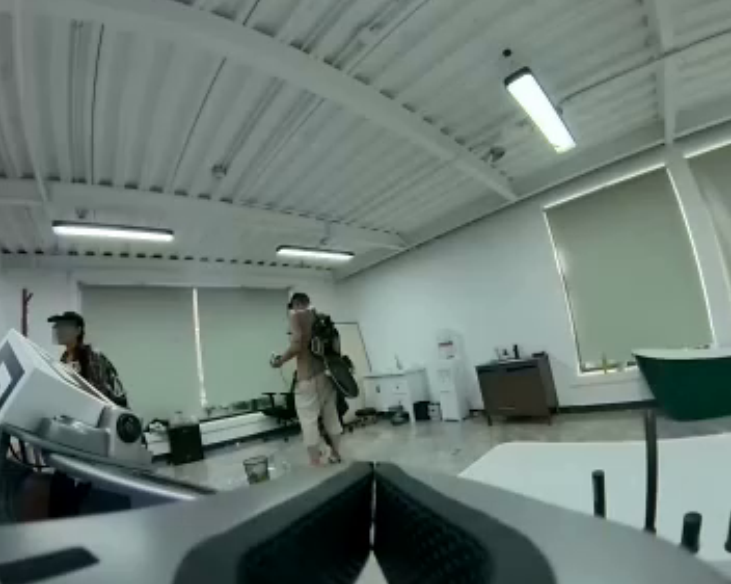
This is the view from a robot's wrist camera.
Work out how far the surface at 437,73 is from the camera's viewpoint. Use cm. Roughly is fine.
around 194 cm

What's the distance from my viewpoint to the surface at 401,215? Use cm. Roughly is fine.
around 424 cm

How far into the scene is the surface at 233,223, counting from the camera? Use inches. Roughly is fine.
around 134 in

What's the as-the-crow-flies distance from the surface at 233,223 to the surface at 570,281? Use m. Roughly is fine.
around 4.13 m

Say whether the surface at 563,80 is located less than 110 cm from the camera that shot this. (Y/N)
N

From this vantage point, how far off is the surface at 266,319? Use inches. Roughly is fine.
around 208 in

